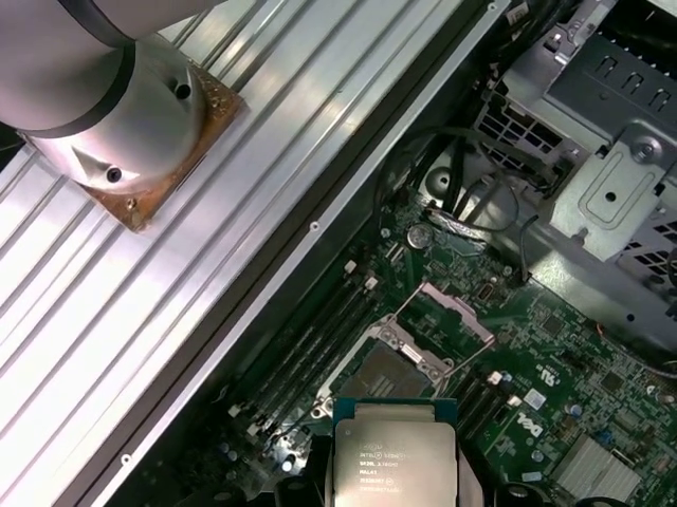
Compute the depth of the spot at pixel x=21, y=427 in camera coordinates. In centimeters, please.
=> Its depth is about 36.7 cm.
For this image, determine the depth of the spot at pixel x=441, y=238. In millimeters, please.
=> Somewhere near 340 mm.
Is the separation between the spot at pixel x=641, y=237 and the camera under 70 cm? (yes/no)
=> Yes.
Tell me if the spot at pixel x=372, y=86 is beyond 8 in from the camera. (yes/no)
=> Yes.
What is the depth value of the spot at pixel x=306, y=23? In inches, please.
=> I'd estimate 15.8 in.
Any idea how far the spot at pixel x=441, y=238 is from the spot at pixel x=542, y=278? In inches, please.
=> I'd say 3.5 in.
